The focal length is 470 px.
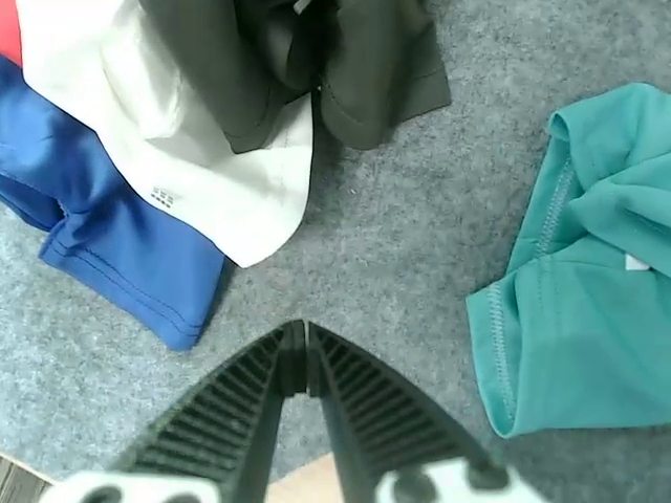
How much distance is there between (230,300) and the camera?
0.854ft

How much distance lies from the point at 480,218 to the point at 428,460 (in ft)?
0.609

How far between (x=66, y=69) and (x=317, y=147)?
0.121 meters

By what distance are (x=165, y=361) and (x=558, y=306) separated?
0.206 meters

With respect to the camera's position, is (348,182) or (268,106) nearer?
(268,106)

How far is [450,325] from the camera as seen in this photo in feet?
0.816

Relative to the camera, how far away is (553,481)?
0.795ft

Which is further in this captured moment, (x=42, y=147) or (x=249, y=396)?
(x=42, y=147)

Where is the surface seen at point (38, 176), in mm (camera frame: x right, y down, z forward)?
(-132, -34, 212)

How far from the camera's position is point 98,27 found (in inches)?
6.38

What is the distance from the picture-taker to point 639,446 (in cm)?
24.1

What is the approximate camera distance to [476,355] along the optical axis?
0.783 feet

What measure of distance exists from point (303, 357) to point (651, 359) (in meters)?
0.186

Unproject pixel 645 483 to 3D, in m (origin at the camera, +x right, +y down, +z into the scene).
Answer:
(0.159, 0.118, 0.240)

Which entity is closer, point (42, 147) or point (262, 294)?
point (42, 147)

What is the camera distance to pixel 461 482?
0.240ft

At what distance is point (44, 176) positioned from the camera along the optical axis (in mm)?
214
